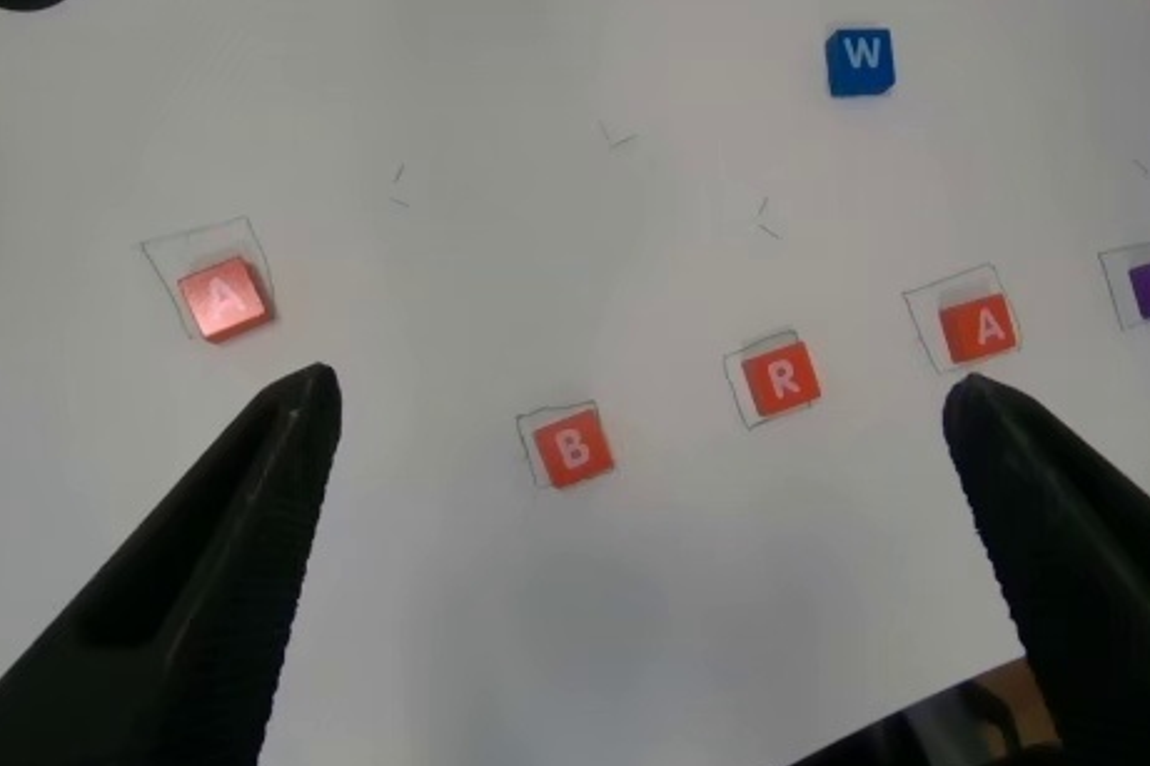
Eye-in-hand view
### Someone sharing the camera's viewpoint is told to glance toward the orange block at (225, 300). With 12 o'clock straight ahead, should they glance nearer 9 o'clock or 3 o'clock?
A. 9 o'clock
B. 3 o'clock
A

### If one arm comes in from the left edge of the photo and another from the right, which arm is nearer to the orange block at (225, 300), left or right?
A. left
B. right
A

